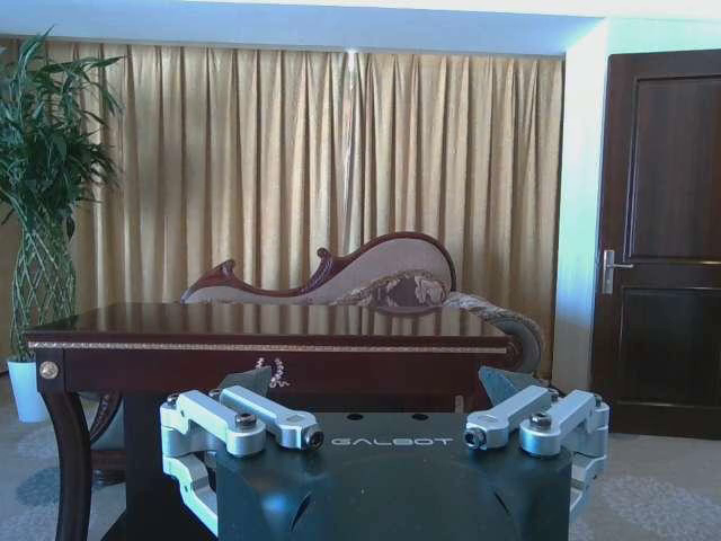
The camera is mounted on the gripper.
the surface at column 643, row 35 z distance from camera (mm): 2405
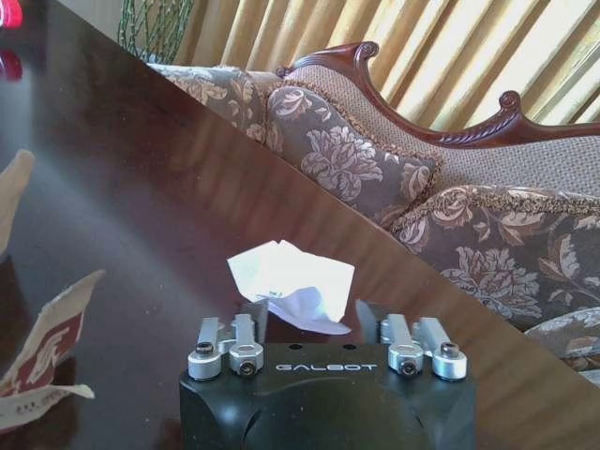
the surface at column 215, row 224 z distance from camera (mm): 292
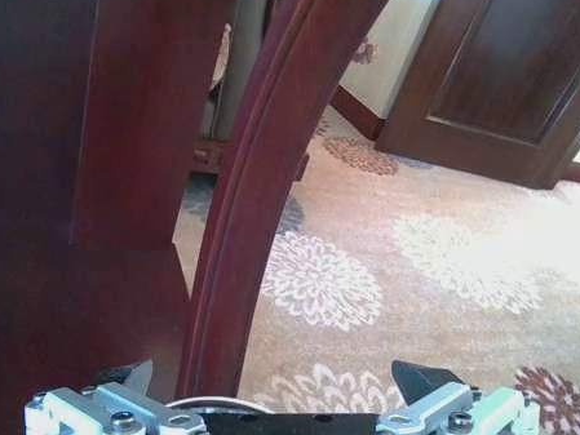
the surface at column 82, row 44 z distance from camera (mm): 691
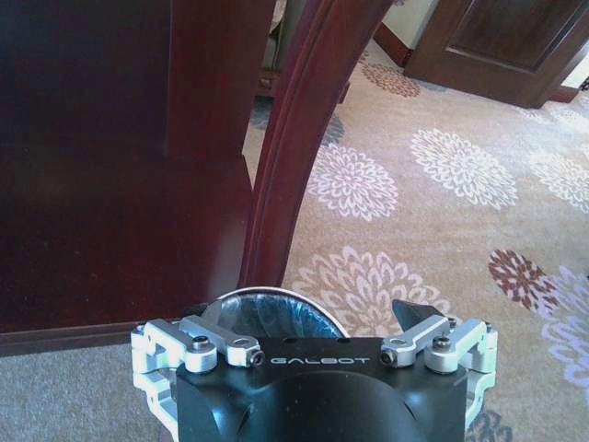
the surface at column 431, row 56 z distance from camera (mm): 1739
